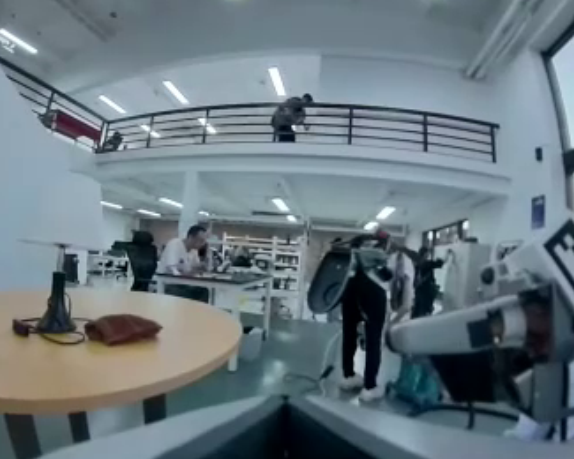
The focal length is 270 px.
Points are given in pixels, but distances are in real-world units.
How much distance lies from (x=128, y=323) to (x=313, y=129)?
427.7 cm

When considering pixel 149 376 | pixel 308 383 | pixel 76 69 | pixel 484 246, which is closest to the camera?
pixel 149 376

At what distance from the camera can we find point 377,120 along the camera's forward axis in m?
3.921

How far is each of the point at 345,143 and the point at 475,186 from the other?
6.522ft

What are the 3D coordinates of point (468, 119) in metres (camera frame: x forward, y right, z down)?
(3.597, 2.770, -1.757)

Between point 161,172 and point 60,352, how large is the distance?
14.418 ft

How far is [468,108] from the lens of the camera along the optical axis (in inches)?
145.41

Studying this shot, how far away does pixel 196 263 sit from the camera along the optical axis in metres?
2.311

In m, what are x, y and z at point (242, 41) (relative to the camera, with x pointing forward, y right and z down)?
(4.211, -0.724, -3.311)

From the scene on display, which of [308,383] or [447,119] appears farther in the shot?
[447,119]

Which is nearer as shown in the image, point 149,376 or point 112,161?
point 149,376

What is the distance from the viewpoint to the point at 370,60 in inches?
162.48

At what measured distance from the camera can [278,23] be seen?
407.5 centimetres

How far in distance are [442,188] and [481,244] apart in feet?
3.506

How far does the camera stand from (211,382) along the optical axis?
1652mm

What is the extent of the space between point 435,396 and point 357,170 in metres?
3.062

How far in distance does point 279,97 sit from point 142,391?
7145 millimetres

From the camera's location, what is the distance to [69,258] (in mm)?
4717

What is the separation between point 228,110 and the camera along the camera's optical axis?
4848mm

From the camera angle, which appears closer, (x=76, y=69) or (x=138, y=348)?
(x=138, y=348)

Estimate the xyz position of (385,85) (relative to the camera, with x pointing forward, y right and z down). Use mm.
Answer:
(4028, 1595, -2358)

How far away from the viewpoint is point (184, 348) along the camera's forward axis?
0.499 metres

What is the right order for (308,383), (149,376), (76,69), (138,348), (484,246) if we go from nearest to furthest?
1. (149,376)
2. (138,348)
3. (308,383)
4. (484,246)
5. (76,69)
